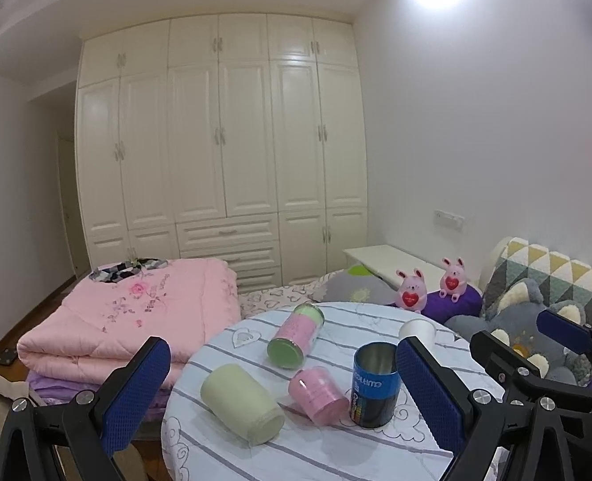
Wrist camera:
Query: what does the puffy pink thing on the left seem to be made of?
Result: soft quilted fabric
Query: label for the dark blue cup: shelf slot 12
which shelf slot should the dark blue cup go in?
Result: it should go in shelf slot 12.
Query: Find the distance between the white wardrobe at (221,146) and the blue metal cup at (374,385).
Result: 1948 mm.
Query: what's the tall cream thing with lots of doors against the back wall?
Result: it's a big built-in wardrobe with drawers in the middle.
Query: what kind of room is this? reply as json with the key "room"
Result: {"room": "bedroom"}
